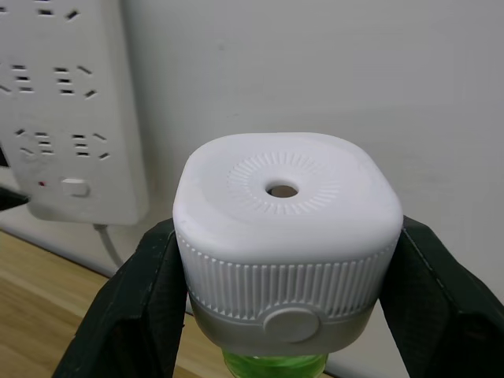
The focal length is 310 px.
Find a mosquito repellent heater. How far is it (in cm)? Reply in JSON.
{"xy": [285, 237], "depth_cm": 6.4}
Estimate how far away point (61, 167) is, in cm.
19.3
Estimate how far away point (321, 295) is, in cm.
6.8
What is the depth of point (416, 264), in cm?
6.7
